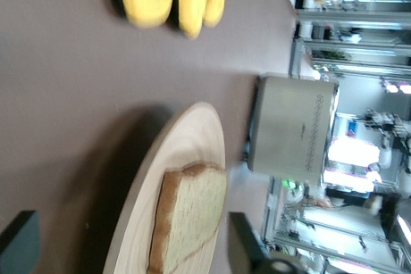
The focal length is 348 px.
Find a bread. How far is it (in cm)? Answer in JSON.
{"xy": [189, 215], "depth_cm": 37.9}
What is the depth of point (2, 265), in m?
0.116
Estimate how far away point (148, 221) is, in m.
0.342
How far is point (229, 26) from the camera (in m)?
0.564
